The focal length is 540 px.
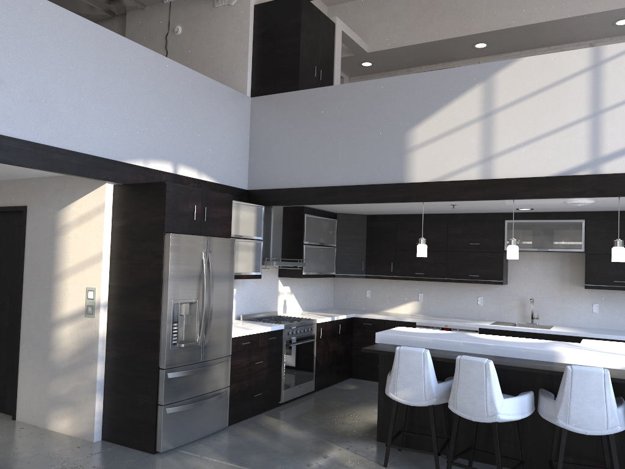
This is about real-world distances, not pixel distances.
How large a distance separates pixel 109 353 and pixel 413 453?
271 cm

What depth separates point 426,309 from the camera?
25.0ft

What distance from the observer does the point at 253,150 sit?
6.35 m

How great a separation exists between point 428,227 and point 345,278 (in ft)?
5.26

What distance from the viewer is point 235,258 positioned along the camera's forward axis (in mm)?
5621

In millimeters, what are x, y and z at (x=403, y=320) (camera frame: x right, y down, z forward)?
(1186, 1012, 7080)

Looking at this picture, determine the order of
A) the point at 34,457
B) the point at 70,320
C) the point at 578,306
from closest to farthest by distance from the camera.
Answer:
the point at 34,457 → the point at 70,320 → the point at 578,306

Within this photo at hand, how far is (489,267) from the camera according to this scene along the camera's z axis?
6.91m

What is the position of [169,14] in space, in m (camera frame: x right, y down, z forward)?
(-1.88, -2.99, 7.09)

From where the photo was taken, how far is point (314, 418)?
5.48 m

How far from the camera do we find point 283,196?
20.0 feet

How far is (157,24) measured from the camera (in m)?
7.19

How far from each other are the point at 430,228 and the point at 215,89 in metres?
3.35

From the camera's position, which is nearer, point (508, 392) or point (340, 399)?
point (508, 392)

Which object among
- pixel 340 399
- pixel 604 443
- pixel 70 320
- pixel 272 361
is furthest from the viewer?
pixel 340 399

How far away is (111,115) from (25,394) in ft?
8.85

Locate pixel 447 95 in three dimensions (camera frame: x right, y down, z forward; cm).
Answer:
(131, -143, 524)

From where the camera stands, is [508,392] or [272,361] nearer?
[508,392]

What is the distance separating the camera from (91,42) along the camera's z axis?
4.47 m

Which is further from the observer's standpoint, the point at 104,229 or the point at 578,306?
the point at 578,306

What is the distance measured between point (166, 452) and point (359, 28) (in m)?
6.23

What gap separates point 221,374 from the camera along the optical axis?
16.2ft

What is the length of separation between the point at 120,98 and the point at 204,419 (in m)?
2.90
